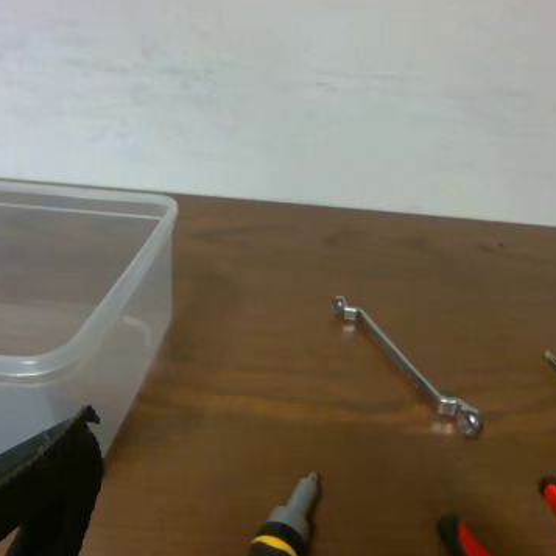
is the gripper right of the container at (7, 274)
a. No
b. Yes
b
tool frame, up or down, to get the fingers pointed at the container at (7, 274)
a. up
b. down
b
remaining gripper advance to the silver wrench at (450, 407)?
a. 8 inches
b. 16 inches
a
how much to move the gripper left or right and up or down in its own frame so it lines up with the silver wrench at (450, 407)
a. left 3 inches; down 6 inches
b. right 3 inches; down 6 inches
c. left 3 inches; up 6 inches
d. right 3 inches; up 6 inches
b
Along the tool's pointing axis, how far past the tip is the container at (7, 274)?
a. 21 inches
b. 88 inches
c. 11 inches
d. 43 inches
c
